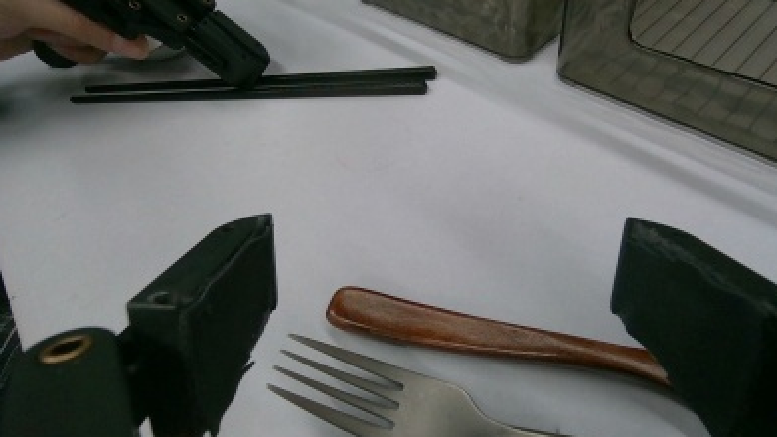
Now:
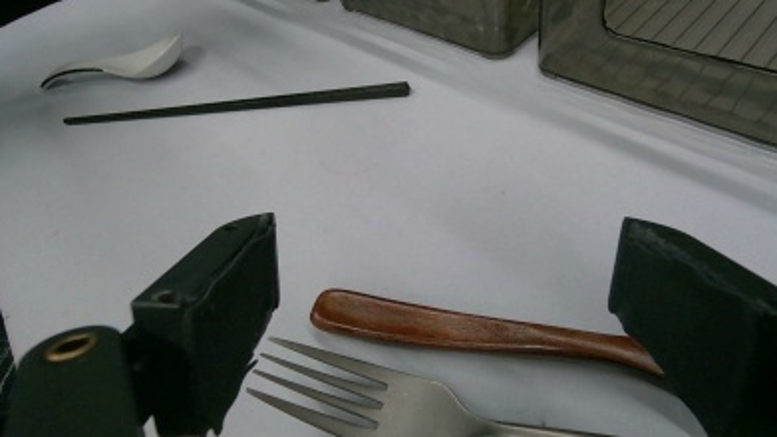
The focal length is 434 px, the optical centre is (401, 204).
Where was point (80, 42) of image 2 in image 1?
hidden
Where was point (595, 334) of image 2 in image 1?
[613, 345]
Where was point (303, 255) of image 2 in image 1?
[318, 251]
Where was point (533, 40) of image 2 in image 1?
[553, 46]
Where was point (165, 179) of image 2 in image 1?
[176, 166]
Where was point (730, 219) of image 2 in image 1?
[745, 237]
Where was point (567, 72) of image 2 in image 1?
[586, 80]
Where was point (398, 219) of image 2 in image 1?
[414, 219]
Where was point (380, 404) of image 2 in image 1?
[396, 404]
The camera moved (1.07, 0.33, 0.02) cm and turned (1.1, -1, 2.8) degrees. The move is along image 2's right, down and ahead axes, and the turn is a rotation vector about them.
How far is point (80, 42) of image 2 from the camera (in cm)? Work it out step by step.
Same point in image 1: hidden, so can't triangulate
Estimated depth ≈ 38.8 cm
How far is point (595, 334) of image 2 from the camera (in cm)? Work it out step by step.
Same point in image 1: (613, 345)
Lens distortion: small
Corrected for the turn = (613, 345) rotated by (-1.1, 1, -2.8) degrees = (631, 345)
Disparity in x = 631 - 595 = 36 px
Pixels from centre = 631 - 401 = 230 px
Depth = (focal length × move right - pixels from centre × move ahead) / disparity = (434 × 1.07 - 230 × 0.02) / 36 = (464.38 - 4.6) / 36 = 459.78 / 36 = 12.8 cm
